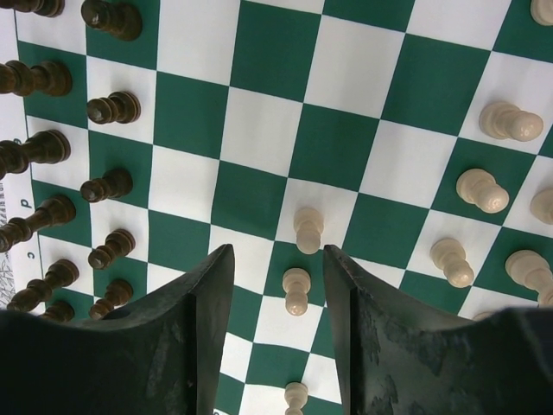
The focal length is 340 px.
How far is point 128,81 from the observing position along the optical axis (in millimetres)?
169

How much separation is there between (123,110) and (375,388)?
0.16 metres

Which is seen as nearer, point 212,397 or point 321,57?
point 212,397

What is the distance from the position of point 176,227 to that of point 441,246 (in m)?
0.14

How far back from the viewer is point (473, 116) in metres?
0.15

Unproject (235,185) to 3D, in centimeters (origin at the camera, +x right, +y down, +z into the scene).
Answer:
(-2.4, -1.4, 18.1)

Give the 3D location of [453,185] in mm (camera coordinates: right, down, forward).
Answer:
(85, -13, 165)

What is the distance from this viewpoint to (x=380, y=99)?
15.6cm

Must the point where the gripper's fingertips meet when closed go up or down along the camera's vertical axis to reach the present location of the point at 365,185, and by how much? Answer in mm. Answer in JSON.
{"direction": "up", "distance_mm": 32}

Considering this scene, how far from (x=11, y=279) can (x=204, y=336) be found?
0.21 metres

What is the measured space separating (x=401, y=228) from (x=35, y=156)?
19.0 centimetres

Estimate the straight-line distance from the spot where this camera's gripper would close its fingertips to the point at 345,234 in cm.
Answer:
5.0

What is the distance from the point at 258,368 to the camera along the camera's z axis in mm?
226

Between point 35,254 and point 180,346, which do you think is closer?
point 180,346

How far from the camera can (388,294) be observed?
9.0 centimetres

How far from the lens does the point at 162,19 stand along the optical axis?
0.16m

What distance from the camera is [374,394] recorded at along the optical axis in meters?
0.07

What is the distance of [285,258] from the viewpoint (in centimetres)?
19.3

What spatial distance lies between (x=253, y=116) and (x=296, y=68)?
0.099ft

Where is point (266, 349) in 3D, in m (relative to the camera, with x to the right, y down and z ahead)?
(-0.009, 0.090, 0.219)

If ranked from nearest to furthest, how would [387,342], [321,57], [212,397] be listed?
[387,342] → [212,397] → [321,57]

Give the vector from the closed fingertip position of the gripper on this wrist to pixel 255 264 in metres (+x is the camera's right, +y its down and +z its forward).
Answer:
(-0.013, 0.012, 0.048)

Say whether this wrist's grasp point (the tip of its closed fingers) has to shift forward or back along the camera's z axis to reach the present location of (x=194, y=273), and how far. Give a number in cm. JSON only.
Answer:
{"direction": "back", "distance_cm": 3.9}

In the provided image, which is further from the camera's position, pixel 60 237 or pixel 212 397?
pixel 60 237

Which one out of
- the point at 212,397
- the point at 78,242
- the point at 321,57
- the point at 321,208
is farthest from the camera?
the point at 78,242

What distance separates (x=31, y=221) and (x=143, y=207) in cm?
5.6

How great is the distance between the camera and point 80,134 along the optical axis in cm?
18.3
